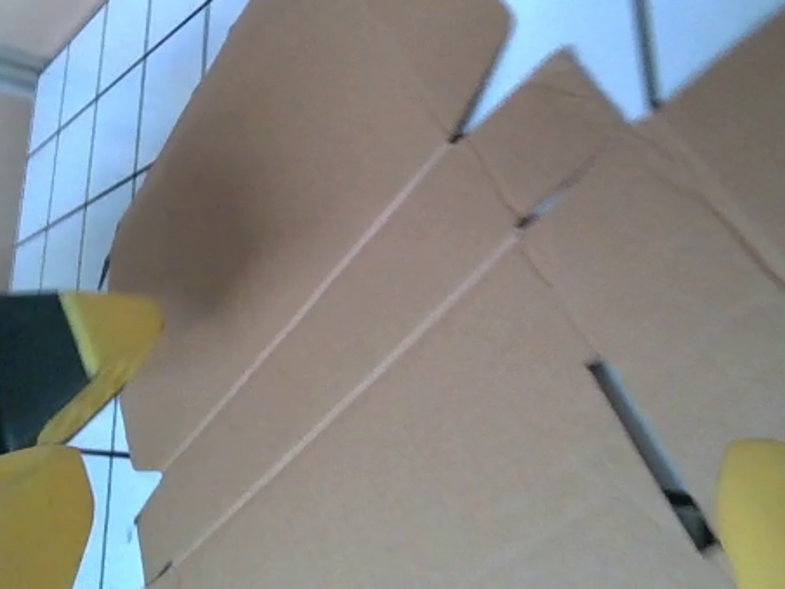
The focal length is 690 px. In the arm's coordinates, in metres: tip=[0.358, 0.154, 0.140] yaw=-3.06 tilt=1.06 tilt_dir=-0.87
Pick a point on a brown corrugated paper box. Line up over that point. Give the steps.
Brown corrugated paper box: pixel (374, 417)
Where the gripper would land: (758, 462)
Error right in the image ≈ -0.146 m
Error up in the image ≈ 0.020 m
Image right, in the arm's axes = (cos(yaw), sin(yaw)) = (cos(-3.06), sin(-3.06)) = (-0.997, -0.082)
Image up, in the arm's axes = (-sin(yaw), cos(yaw)) = (0.082, -0.997)
Move = error right * image right + error up * image up = -0.146 * (-0.997, -0.082) + 0.020 * (0.082, -0.997) = (0.147, -0.008) m
Target = tip + move = (0.358, 0.154) + (0.147, -0.008) = (0.505, 0.146) m
Distance to move = sqrt(0.147^2 + (-0.008)^2) = 0.147 m
Lined up to begin with (within 0.02 m)? 0.147 >= 0.02, so no
